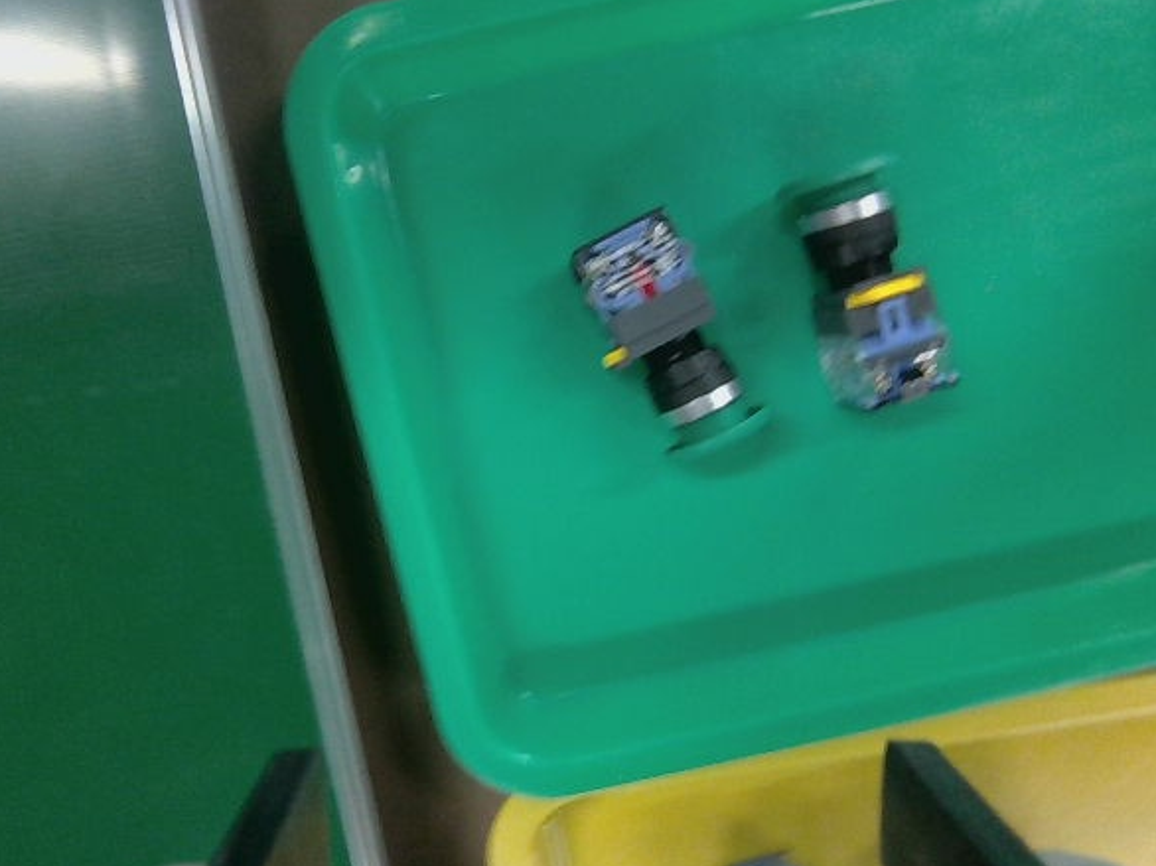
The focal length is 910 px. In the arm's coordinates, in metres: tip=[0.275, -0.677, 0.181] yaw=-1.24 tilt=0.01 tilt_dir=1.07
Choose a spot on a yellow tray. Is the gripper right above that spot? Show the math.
Yellow tray: at (685, 851)
Spot straight below the gripper: (568, 558)
Offset right in the picture: about 0.042 m
Offset up in the picture: about -0.114 m
Picture right, in the arm's axes = (cos(yaw), sin(yaw)) = (cos(-1.24), sin(-1.24)) = (0.325, -0.946)
Picture up, in the arm's axes = (-sin(yaw), cos(yaw)) = (0.946, 0.325)
Move = offset right * picture right + offset up * picture up = 0.042 * (0.325, -0.946) + (-0.114) * (0.946, 0.325) = (-0.094, -0.077) m
Goal = tip + move = (0.275, -0.677) + (-0.094, -0.077) = (0.181, -0.754) m
Distance to move = sqrt((-0.094)^2 + (-0.077)^2) = 0.122 m
Lined up (within 0.02 m)? 0.122 >= 0.02, so no
